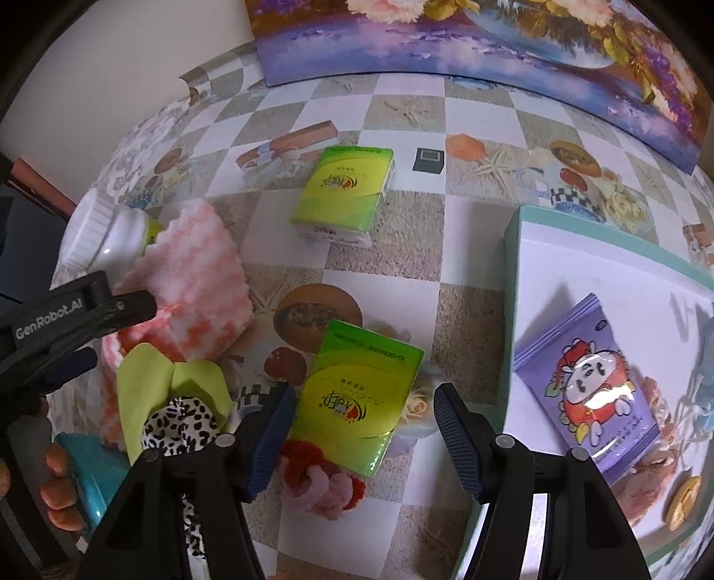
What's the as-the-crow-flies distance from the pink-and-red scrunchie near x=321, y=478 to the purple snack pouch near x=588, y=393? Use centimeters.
13.1 cm

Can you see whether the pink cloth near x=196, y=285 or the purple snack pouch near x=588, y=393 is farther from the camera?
the pink cloth

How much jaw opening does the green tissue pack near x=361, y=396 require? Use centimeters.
4.6 cm

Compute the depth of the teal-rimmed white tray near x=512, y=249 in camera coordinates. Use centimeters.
12.2 cm

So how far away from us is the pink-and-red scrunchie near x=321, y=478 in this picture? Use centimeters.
9.9 cm

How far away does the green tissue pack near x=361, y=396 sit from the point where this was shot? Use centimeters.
11.8 cm

